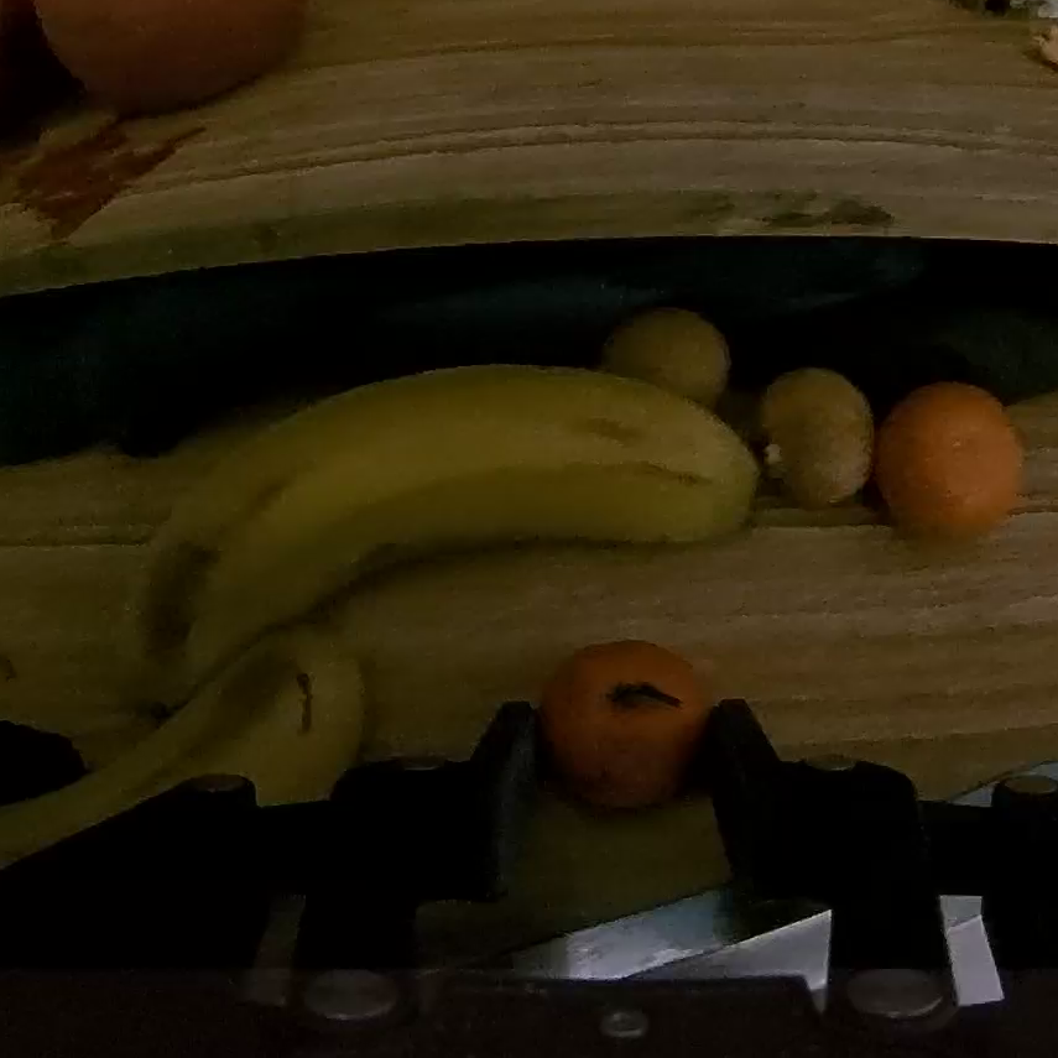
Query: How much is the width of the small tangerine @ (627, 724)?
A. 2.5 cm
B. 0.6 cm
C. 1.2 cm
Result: A.
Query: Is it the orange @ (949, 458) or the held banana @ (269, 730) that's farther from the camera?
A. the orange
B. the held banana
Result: A.
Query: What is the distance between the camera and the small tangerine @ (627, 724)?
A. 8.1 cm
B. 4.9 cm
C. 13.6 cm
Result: C.
